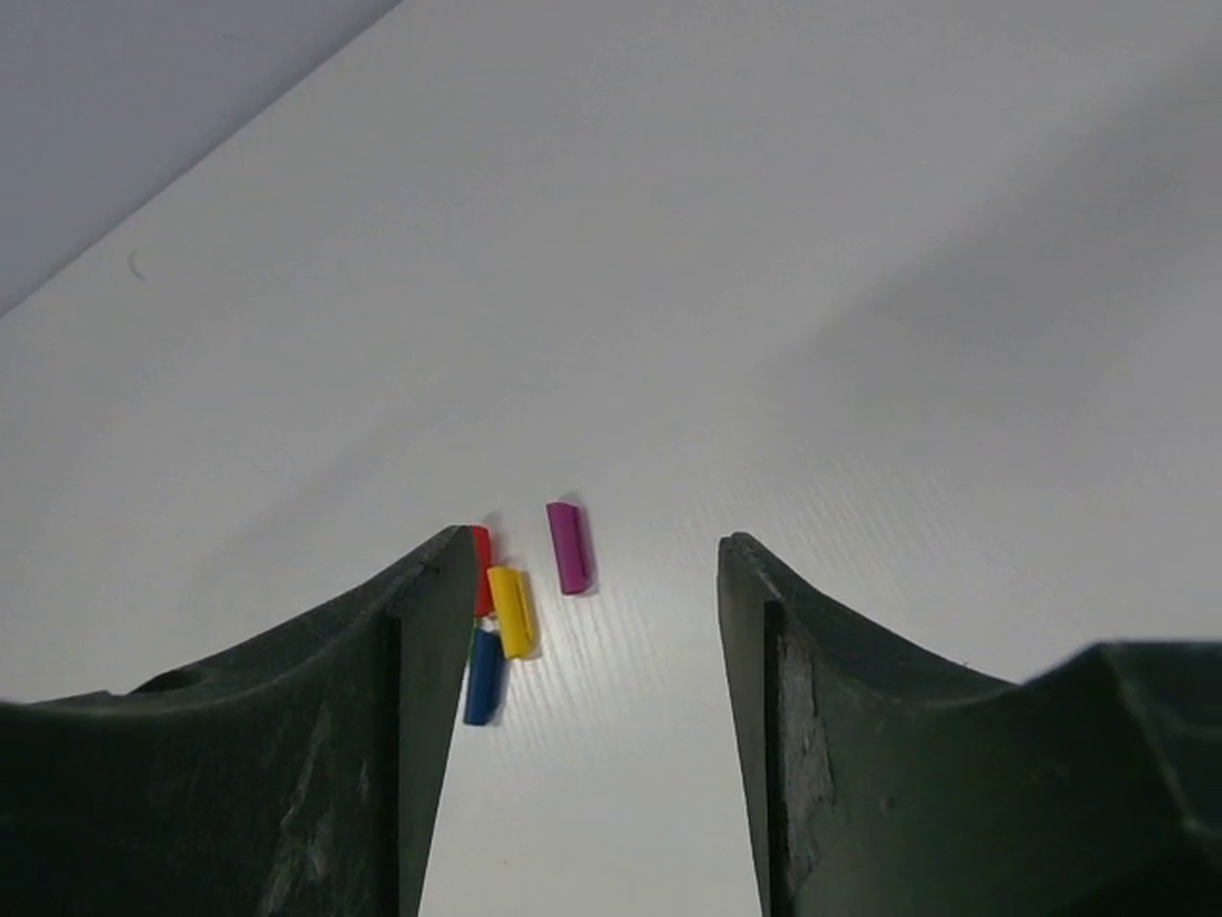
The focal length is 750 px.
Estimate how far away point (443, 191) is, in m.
0.439
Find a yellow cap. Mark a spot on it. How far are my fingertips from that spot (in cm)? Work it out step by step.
Where the fingertips would meet: pixel (609, 538), depth ≈ 14.9 cm
Yellow cap: pixel (510, 602), depth ≈ 33.6 cm
Ahead = object depth - fingertip depth = 33.6 - 14.9 = 18.7 cm
Right of the fingertips ≈ -4.8 cm
Down from the fingertips ≈ 5.0 cm
Straight-line distance = √(ahead² + right² + down²) = √(18.7² + (-4.8)² + 5.0²) = 19.9 cm
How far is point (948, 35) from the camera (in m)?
0.329
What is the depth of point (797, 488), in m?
0.303
